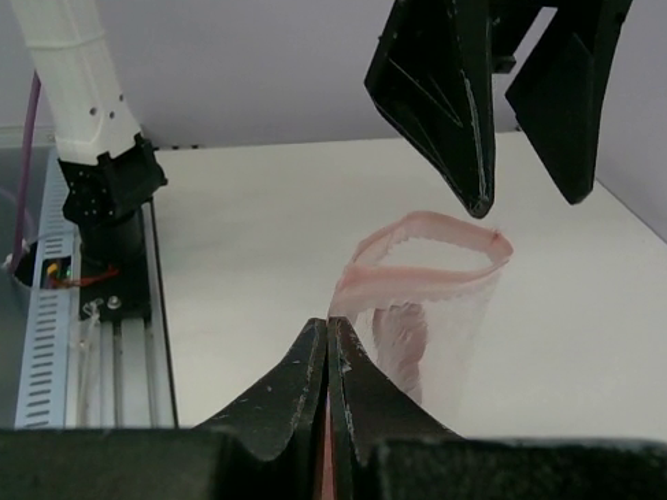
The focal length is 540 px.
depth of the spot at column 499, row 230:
0.752 meters
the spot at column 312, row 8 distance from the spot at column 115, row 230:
0.463 meters
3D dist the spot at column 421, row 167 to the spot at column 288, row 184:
0.221 meters
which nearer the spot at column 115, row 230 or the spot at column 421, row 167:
the spot at column 115, row 230
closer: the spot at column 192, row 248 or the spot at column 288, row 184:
the spot at column 192, row 248
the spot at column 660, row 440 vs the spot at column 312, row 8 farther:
the spot at column 312, row 8
